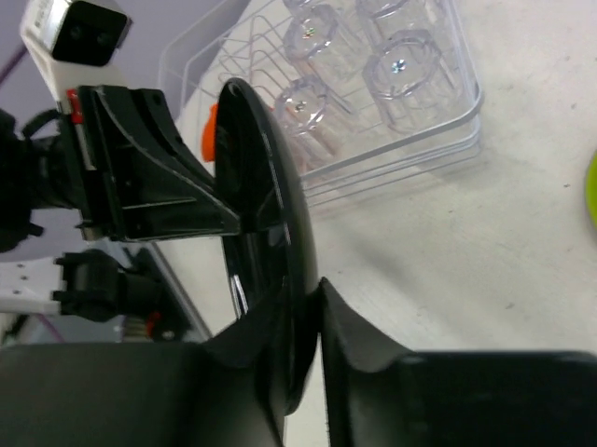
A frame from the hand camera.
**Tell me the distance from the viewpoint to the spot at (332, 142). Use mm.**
356 mm.

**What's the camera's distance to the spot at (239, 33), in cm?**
65.7 cm.

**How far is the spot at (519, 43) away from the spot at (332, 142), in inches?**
8.3 in.

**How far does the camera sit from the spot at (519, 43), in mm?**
358 mm.

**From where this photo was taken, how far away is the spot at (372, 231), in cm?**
40.1 cm.

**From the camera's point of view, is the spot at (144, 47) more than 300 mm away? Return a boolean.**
True

